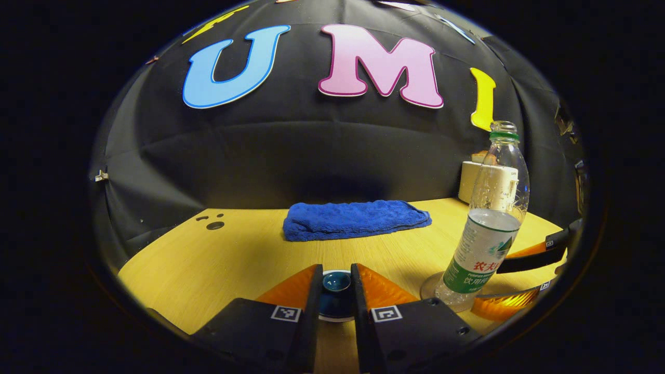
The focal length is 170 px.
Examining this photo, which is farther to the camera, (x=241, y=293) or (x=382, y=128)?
(x=382, y=128)

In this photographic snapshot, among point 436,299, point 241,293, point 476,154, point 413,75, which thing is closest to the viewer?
point 436,299

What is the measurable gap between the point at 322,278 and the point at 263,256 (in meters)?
0.184

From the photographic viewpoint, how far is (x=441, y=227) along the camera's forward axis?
0.331 m

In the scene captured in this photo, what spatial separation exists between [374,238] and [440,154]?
35.5cm

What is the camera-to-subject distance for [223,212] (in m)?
0.461

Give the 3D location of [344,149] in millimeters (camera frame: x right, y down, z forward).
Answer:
(19, -114, 399)

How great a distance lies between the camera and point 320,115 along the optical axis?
0.351m

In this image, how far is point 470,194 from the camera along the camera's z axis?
437 mm

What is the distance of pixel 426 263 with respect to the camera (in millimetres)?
216

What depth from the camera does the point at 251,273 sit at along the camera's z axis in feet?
0.676

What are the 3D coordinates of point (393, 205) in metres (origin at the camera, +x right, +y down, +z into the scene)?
(0.157, 0.048, 0.446)

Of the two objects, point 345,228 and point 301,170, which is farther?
point 301,170

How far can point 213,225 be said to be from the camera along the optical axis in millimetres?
360

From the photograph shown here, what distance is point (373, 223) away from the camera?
35.3 centimetres

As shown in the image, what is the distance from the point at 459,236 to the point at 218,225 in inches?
23.00

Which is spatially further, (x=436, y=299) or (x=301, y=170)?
(x=301, y=170)

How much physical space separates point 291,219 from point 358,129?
11.05 inches

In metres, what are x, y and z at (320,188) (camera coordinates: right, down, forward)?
(-0.042, -0.007, 0.449)

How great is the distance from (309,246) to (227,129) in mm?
372

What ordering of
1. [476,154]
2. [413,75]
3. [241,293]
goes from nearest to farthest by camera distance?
[241,293], [413,75], [476,154]

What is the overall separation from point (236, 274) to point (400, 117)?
510 millimetres

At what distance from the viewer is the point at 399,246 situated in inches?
10.94
